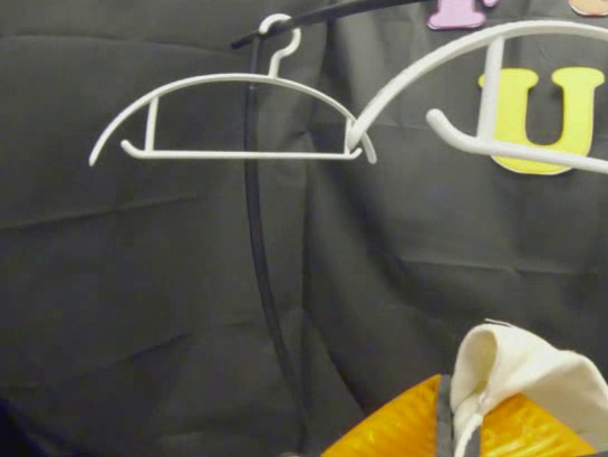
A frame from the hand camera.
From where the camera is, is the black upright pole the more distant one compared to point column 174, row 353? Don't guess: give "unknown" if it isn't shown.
no
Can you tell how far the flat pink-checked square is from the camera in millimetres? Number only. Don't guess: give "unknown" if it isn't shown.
unknown
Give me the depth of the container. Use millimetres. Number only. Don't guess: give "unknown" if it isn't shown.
unknown
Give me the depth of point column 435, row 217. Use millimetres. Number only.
887
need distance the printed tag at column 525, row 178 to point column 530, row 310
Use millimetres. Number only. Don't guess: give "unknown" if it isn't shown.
unknown
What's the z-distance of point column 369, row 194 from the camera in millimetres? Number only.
1012
